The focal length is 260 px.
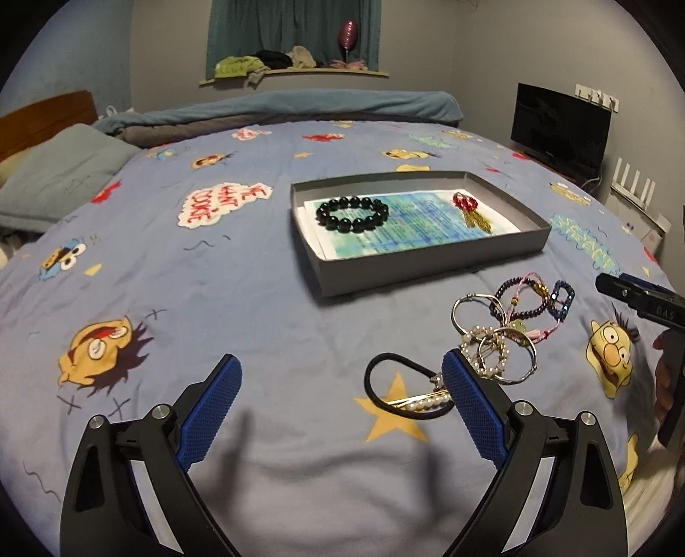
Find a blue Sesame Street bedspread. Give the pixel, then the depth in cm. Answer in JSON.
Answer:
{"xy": [257, 309], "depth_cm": 20.8}

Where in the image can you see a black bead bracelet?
(352, 212)

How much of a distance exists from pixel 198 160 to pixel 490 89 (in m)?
2.175

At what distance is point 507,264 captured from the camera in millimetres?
248

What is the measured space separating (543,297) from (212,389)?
0.273 metres

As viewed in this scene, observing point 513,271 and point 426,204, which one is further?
point 426,204

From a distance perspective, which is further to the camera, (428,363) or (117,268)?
(117,268)

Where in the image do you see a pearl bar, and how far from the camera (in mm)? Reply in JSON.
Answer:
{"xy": [430, 402], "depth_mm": 146}

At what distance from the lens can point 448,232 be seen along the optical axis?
298 mm

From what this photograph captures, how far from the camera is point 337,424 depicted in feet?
0.448

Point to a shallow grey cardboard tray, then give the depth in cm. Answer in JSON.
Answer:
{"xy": [433, 262], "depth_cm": 22.0}

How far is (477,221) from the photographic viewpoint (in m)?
0.321

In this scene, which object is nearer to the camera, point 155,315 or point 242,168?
point 155,315

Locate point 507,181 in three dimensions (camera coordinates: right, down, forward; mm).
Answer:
(371, -228, 477)

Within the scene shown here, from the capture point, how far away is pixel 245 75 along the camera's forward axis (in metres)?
1.506

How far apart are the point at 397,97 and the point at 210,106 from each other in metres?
0.868

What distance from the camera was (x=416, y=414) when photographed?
14.1 cm

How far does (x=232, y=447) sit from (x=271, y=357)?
68 millimetres

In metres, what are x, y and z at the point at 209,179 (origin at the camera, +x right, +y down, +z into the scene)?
(-0.268, -0.209, 0.454)

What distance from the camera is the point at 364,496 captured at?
105 millimetres

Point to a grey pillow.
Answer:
(60, 180)

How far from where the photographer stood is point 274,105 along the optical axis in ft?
3.035
